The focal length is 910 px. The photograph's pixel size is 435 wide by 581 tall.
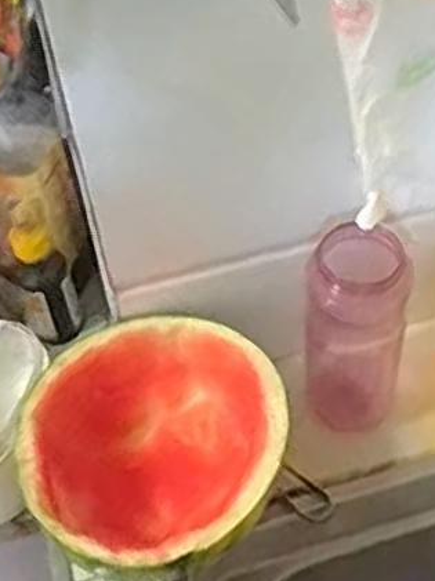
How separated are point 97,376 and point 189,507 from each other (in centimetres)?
12.5

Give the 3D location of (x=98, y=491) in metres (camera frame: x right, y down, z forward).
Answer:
(-0.093, 0.157, 0.731)

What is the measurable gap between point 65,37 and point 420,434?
44.0 centimetres

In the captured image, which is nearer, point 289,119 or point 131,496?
point 289,119

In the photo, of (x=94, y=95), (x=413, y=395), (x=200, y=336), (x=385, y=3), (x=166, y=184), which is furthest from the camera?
(x=413, y=395)

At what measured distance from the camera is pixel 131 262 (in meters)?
0.690

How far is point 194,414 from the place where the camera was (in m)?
0.758

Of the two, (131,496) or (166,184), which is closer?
(166,184)

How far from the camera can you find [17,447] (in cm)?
65.4

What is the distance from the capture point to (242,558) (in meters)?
0.734

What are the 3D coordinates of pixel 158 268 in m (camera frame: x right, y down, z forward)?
(-0.045, -0.017, 0.699)

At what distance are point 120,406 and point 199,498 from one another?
97 millimetres

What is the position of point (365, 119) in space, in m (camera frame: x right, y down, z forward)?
(0.074, -0.086, 0.451)

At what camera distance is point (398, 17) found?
412 millimetres

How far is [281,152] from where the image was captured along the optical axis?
650 millimetres

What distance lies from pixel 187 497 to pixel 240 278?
0.177 m

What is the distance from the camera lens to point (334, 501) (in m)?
0.730

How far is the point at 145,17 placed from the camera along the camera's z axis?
1.786ft

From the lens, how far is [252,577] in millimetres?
728

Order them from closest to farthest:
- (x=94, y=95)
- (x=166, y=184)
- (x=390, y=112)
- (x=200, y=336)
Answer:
(x=390, y=112) < (x=94, y=95) < (x=166, y=184) < (x=200, y=336)

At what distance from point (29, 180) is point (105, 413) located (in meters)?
0.202

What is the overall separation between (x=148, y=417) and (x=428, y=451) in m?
0.231

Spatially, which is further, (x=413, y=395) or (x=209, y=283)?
(x=413, y=395)
